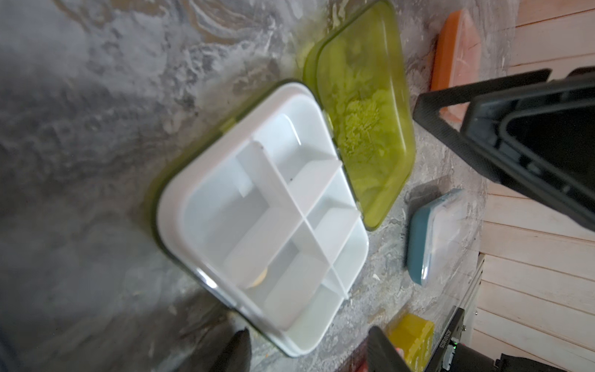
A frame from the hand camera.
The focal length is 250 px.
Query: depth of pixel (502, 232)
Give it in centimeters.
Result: Depth: 55.6 cm.
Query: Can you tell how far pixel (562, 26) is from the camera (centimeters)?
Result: The camera is 44.6 cm from pixel (562, 26).
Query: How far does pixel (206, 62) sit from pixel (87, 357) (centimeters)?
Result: Around 8.3 cm, point to point.
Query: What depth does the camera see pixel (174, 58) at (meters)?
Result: It's roughly 0.072 m from the lens.
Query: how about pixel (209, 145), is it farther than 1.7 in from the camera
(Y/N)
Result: Y
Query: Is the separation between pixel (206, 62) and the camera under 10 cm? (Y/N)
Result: Y
